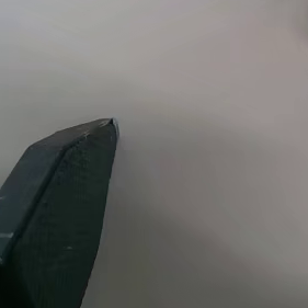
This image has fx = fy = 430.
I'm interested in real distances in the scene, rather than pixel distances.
What is the Euclidean distance between pixel (237, 149) and pixel (234, 286)? No need to be exact.
Just about 3 cm.
Tell me if pixel (237, 149) is nearer to the camera than 4 cm.
No.
Give me the depth of pixel (219, 132). No need to be exact.
The camera is 10 cm from pixel (219, 132).
How far is pixel (246, 190) to pixel (295, 76)? No need to be exact.
It's about 3 cm.
What distance is pixel (246, 190) from the camera at? No need to be exact.
About 10 cm.
